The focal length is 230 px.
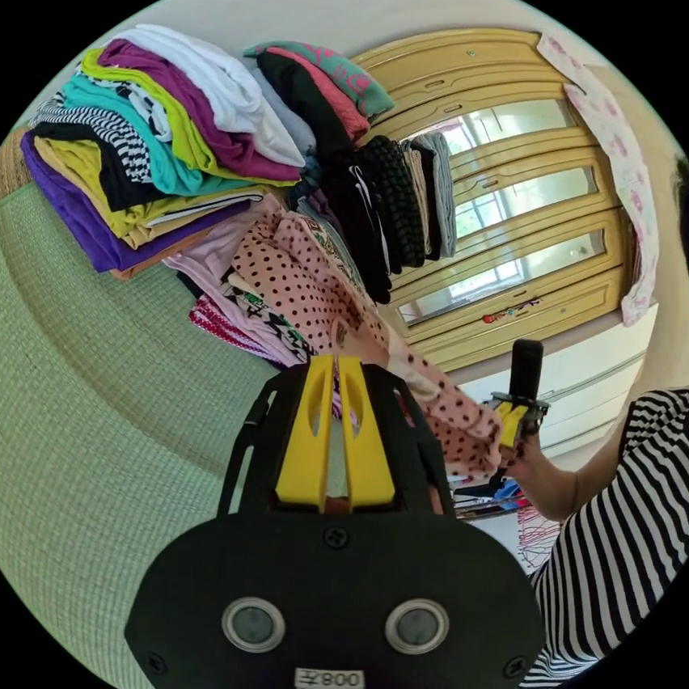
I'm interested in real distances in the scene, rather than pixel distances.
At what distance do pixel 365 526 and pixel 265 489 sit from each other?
33 millimetres

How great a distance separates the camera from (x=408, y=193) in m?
0.74

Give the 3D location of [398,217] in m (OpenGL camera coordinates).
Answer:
(0.210, 0.493, -0.805)

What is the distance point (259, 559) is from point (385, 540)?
0.03 m

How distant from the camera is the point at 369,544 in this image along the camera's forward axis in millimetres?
41

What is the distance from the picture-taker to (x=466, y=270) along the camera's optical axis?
1.36 meters

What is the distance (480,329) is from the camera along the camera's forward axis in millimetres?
1607

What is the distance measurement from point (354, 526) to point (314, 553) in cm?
1.2

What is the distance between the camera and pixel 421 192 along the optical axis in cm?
73.4

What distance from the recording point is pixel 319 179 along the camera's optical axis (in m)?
0.73

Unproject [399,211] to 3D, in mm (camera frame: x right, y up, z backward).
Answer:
(212, 515, -792)

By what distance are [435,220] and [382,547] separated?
3.306ft

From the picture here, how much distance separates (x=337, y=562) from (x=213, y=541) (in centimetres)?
3.2

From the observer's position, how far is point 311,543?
1.61 inches

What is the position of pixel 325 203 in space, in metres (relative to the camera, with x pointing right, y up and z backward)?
(-0.067, 0.538, -0.779)

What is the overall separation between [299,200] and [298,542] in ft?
3.02

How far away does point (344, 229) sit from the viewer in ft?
2.74

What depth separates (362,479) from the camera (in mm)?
64
